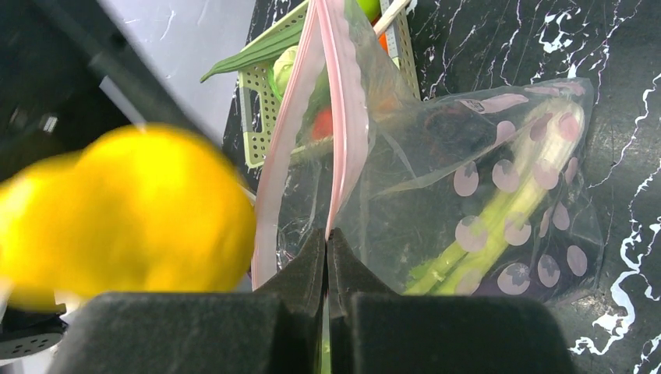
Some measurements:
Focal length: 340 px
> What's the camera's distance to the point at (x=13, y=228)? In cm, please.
Looks like 9.6 cm.
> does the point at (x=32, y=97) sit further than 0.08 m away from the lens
yes
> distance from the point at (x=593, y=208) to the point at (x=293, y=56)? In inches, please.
About 15.7 in, straight-line.
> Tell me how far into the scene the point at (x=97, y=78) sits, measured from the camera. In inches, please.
Close to 6.7 in.
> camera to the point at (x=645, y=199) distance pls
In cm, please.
It's roughly 29.9 cm from the lens.
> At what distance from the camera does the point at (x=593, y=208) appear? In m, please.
About 0.323 m.
